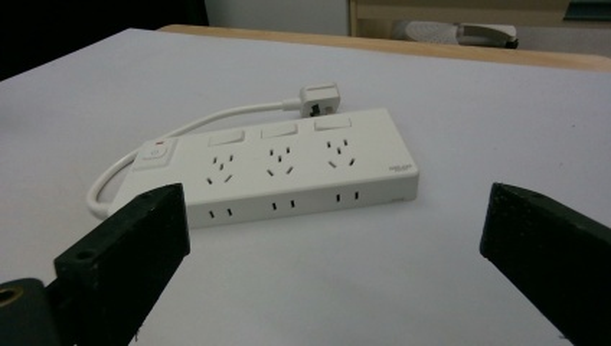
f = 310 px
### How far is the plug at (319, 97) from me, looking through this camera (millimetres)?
roughly 281 mm

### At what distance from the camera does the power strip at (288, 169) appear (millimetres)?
roughly 221 mm

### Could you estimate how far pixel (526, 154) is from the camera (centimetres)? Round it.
roughly 24 cm

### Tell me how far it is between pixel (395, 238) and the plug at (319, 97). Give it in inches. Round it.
roughly 6 in

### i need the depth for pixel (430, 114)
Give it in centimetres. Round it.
roughly 30 cm

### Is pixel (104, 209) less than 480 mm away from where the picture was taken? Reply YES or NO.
YES

